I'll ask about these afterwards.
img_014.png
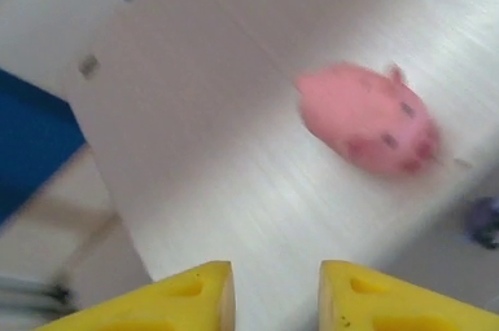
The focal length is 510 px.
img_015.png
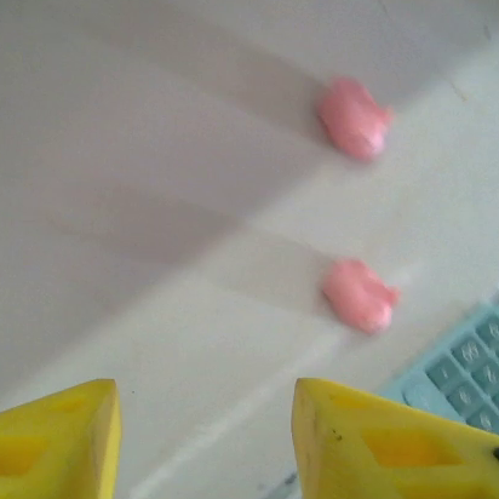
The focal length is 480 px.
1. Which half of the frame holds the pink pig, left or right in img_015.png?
right
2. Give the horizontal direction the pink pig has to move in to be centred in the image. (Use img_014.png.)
left
